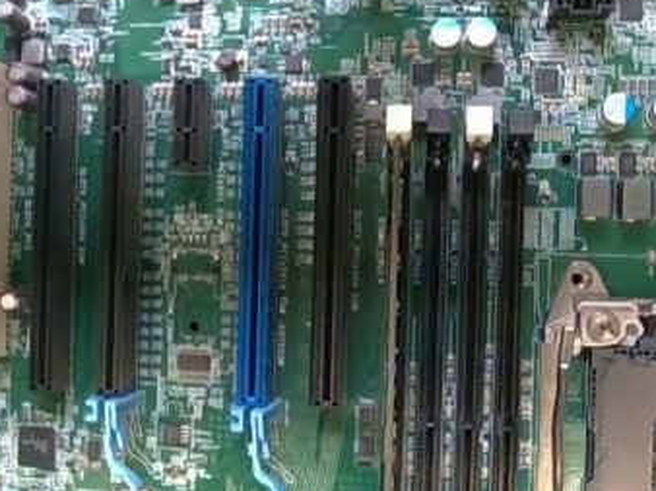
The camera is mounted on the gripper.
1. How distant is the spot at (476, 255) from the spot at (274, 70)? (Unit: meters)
0.078 m
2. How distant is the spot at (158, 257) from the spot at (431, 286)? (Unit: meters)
0.079 m
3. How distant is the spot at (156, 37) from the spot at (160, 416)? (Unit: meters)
0.111 m
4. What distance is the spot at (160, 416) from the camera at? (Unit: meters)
0.221 m
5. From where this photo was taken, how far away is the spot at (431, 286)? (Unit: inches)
8.3 in
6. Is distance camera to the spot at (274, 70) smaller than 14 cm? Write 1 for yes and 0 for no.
0
